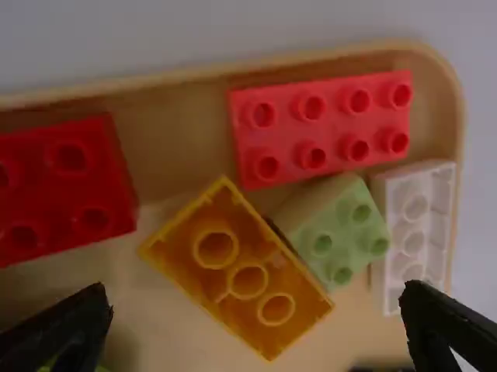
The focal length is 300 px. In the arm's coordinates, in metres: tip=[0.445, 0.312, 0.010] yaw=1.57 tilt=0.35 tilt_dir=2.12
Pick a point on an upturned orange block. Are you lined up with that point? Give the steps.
Upturned orange block: pixel (241, 267)
Spot straight below the gripper: (254, 294)
Error right in the picture ~ -0.004 m
Error up in the picture ~ 0.010 m
Picture right, in the arm's axes = (cos(yaw), sin(yaw)) = (cos(1.57), sin(1.57)) = (0.001, 1.000)
Picture up, in the arm's axes = (-sin(yaw), cos(yaw)) = (-1.000, 0.001)
Move = error right * picture right + error up * picture up = -0.004 * (0.001, 1.000) + 0.010 * (-1.000, 0.001) = (-0.010, -0.004) m
Goal = tip + move = (0.445, 0.312) + (-0.010, -0.004) = (0.435, 0.308) m
Distance to move = sqrt((-0.010)**2 + (-0.004)**2) = 0.011 m
Lined up (within 0.02 m)? 0.011 < 0.02, so yes
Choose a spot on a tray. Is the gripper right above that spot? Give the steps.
Tray: pixel (179, 116)
Spot straight below the gripper: (254, 294)
Error right in the picture ~ -0.017 m
Error up in the picture ~ 0.055 m
Picture right, in the arm's axes = (cos(yaw), sin(yaw)) = (cos(1.57), sin(1.57)) = (0.001, 1.000)
Picture up, in the arm's axes = (-sin(yaw), cos(yaw)) = (-1.000, 0.001)
Move = error right * picture right + error up * picture up = -0.017 * (0.001, 1.000) + 0.055 * (-1.000, 0.001) = (-0.055, -0.017) m
Goal = tip + move = (0.445, 0.312) + (-0.055, -0.017) = (0.390, 0.295) m
Distance to move = sqrt((-0.055)**2 + (-0.017)**2) = 0.058 m
Lined up (within 0.02 m)? 0.058 >= 0.02, so no
